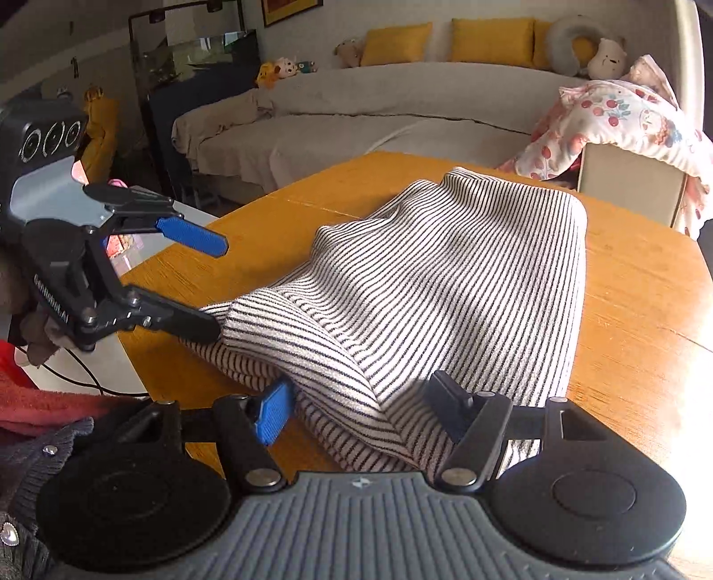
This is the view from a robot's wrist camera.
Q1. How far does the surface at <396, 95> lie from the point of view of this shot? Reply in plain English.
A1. The depth of the surface at <396, 95> is 1395 mm.

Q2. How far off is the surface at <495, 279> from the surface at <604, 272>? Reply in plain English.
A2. The Euclidean distance from the surface at <604, 272> to the surface at <495, 279> measures 148 mm.

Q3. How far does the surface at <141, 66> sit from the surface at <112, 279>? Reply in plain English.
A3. The Euclidean distance from the surface at <112, 279> to the surface at <141, 66> measures 2913 mm.

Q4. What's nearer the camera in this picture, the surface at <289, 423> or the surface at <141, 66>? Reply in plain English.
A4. Comparing how far the surface at <289, 423> and the surface at <141, 66> are from the camera, the nearer is the surface at <289, 423>.

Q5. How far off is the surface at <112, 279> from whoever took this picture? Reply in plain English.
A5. The distance from the camera to the surface at <112, 279> comes out to 128 mm.

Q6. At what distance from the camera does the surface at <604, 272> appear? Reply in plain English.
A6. The distance from the camera to the surface at <604, 272> is 251 mm.

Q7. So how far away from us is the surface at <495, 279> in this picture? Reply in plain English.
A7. The camera depth at the surface at <495, 279> is 205 mm.

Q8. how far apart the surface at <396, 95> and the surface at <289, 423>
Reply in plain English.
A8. Between the surface at <396, 95> and the surface at <289, 423>, the distance is 1641 mm.

